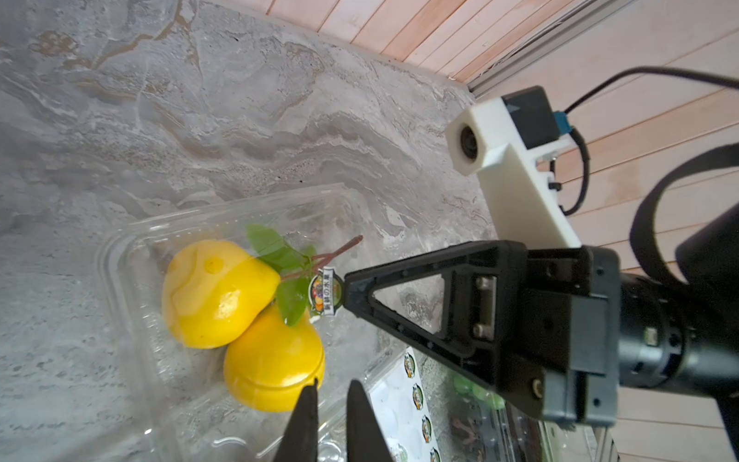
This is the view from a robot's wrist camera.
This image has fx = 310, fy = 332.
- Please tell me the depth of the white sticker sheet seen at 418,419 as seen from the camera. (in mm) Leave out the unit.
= 313
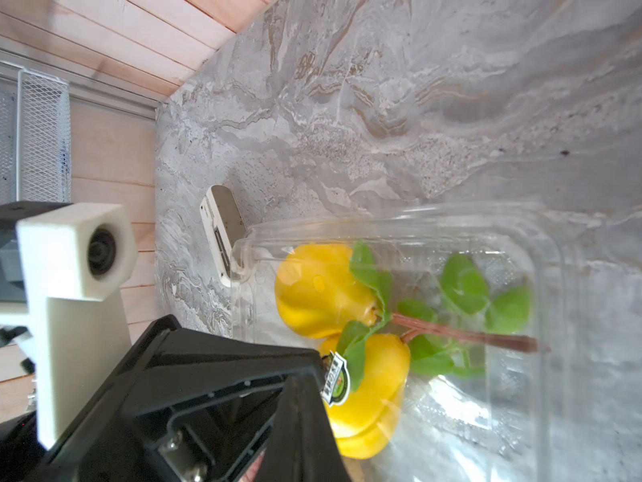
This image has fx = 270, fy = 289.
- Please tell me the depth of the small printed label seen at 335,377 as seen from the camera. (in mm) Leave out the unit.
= 118
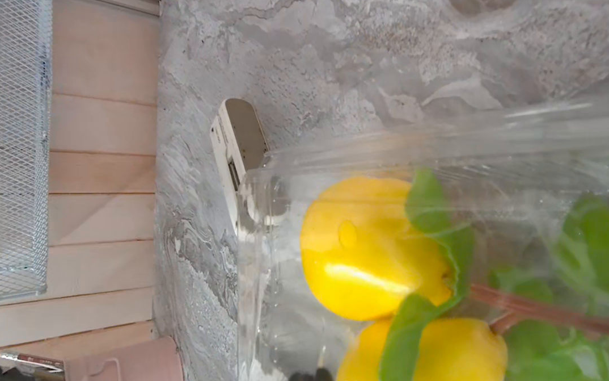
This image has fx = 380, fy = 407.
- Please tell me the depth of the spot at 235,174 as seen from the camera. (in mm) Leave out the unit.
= 291
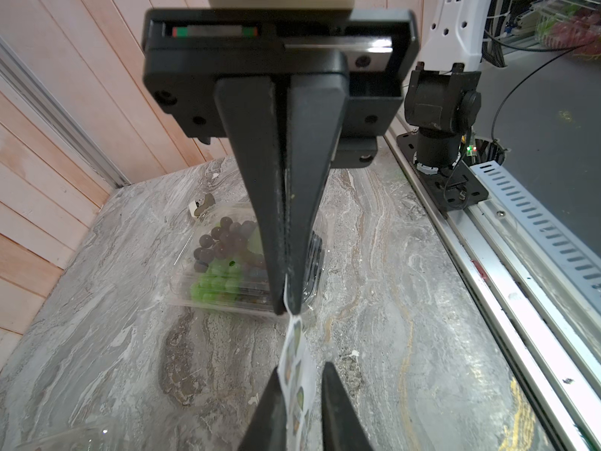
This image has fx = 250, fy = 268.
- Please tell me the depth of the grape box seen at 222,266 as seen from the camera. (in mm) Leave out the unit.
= 325
